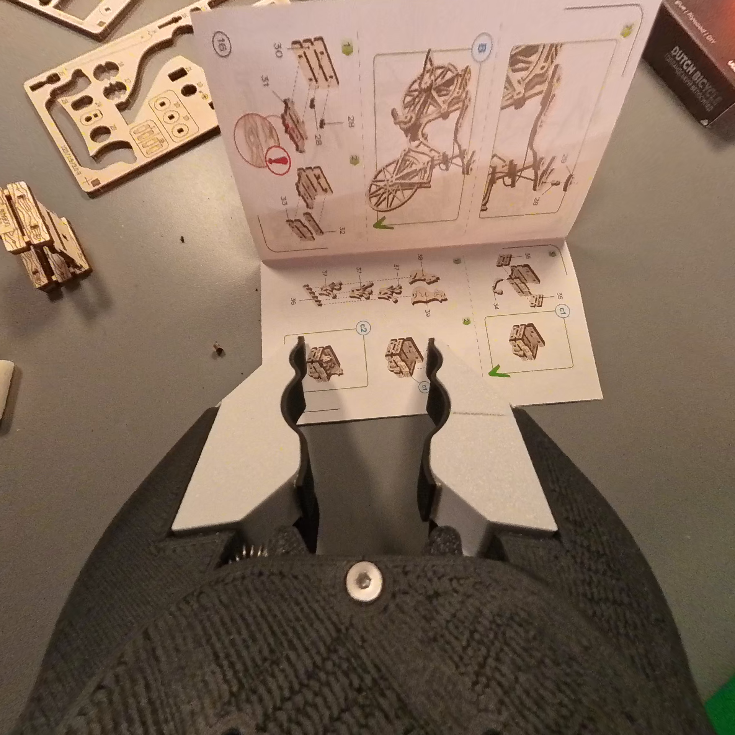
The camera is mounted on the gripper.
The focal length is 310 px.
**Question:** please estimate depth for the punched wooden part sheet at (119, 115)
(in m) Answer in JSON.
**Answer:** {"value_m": 0.179}

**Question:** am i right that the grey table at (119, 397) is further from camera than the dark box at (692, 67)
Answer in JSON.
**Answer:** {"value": false}

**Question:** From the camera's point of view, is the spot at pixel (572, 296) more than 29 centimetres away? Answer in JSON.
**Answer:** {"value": false}

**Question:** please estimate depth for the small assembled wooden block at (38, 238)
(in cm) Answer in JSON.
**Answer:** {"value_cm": 13.7}

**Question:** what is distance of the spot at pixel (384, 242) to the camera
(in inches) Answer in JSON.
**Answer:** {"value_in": 6.3}

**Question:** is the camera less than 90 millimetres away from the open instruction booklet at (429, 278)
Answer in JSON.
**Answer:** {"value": false}

